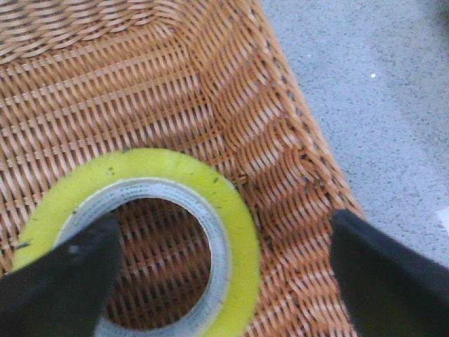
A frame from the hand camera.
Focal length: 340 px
To center the brown wicker basket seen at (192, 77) on the tool axis, the gripper moves 2 cm left and 4 cm up.
Looking down the gripper's axis, the fingertips are behind the brown wicker basket by 16 cm.
